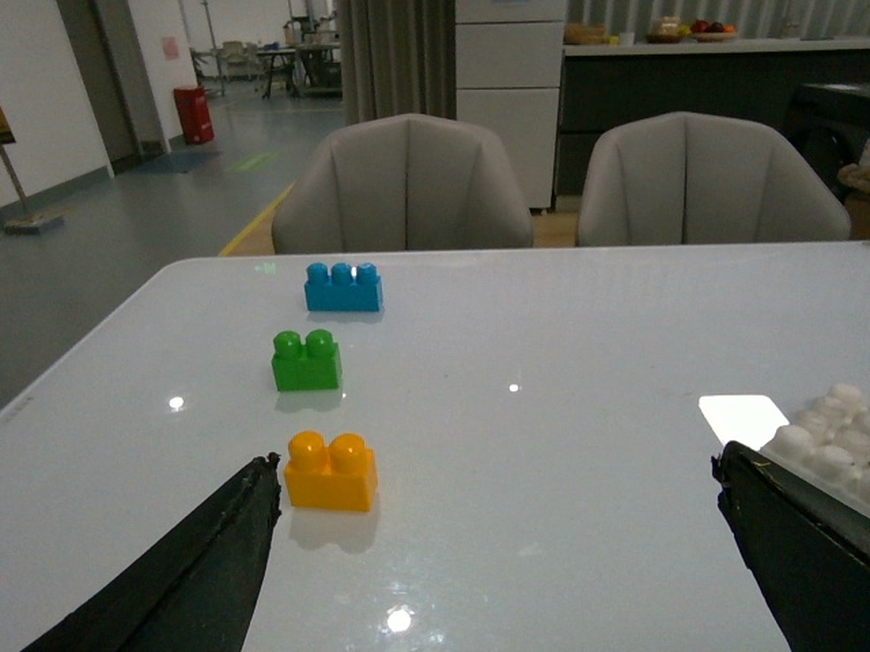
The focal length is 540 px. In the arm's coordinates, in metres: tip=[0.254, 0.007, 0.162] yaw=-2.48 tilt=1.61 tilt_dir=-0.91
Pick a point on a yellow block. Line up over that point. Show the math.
Yellow block: at (329, 470)
Spot straight below the gripper: below the image
Offset right in the image ≈ -0.080 m
Offset up in the image ≈ 0.226 m
Image right, in the arm's axes = (cos(yaw), sin(yaw)) = (cos(-2.48), sin(-2.48)) = (-0.789, -0.614)
Image up, in the arm's axes = (-sin(yaw), cos(yaw)) = (0.614, -0.789)
Move = offset right * image right + offset up * image up = -0.080 * (-0.789, -0.614) + 0.226 * (0.614, -0.789) = (0.202, -0.129) m
Goal = tip + move = (0.254, 0.007) + (0.202, -0.129) = (0.456, -0.122) m
Distance to move = sqrt(0.202^2 + (-0.129)^2) = 0.240 m
Lined up before moving (within 0.02 m)? 0.240 >= 0.02, so no
